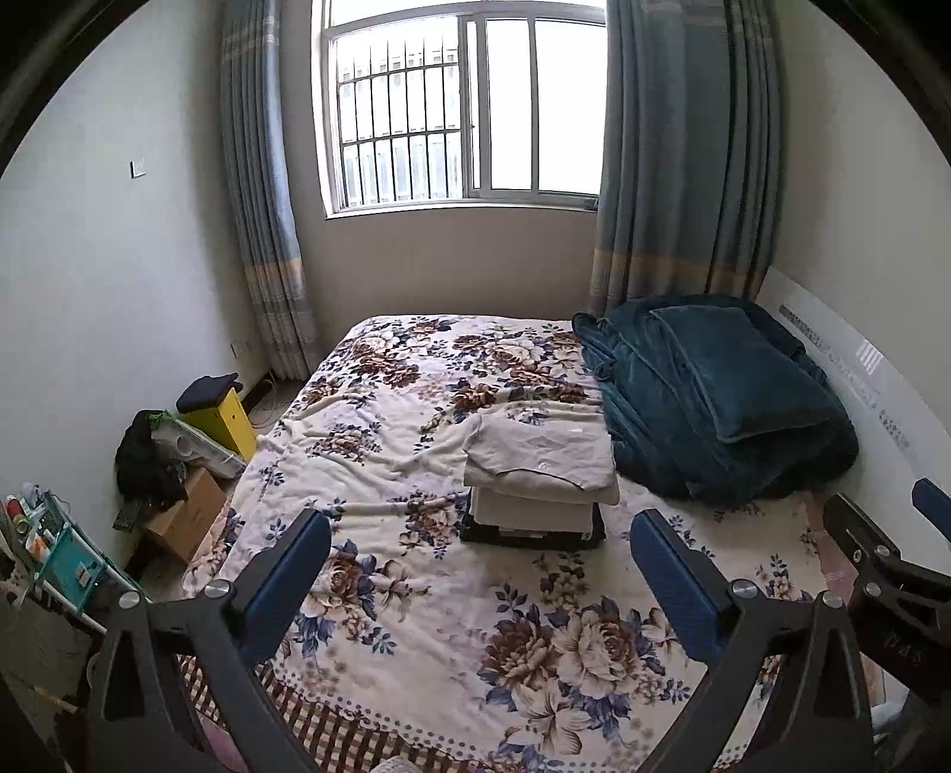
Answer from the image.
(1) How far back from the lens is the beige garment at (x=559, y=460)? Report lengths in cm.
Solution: 63.8 centimetres.
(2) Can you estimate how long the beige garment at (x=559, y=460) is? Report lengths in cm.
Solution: 26.8 centimetres.
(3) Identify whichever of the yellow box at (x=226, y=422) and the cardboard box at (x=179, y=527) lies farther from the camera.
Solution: The yellow box.
